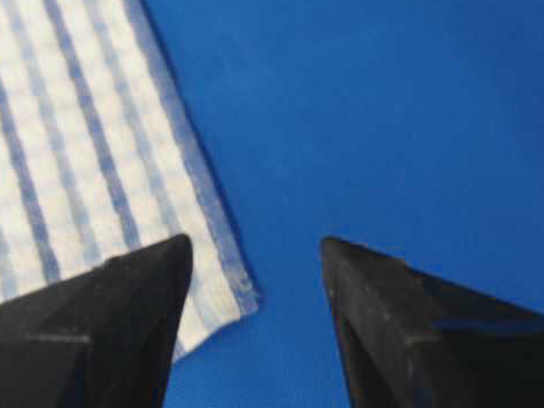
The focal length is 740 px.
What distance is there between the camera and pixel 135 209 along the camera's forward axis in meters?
0.258

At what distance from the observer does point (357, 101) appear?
28.3cm

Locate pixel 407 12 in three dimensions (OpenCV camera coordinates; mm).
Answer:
(54, -77, 299)

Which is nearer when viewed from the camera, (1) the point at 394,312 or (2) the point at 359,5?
(1) the point at 394,312

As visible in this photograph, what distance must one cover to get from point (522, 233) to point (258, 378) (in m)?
0.109

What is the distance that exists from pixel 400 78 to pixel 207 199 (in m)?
0.090

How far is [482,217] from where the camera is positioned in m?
0.269

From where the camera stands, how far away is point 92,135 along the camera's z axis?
26.8cm

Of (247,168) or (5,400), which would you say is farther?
(247,168)

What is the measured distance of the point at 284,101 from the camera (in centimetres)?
28.0

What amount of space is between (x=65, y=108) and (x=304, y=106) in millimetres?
88

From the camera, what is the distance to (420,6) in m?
0.300

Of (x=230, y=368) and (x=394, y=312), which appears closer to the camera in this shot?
(x=394, y=312)

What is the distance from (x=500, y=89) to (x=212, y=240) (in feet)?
0.418

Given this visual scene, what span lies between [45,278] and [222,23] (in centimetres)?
11.8

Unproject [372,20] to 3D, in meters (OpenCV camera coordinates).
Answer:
(0.040, -0.073, 0.296)

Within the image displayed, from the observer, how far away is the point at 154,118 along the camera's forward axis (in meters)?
0.273

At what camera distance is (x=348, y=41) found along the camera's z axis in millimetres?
292

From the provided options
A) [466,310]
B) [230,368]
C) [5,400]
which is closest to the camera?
[5,400]

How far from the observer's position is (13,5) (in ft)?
0.938

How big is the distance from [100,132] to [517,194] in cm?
15.4

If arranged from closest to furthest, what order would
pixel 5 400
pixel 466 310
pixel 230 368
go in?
pixel 5 400 → pixel 466 310 → pixel 230 368

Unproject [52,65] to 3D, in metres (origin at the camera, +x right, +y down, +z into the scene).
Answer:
(-0.082, -0.051, 0.277)
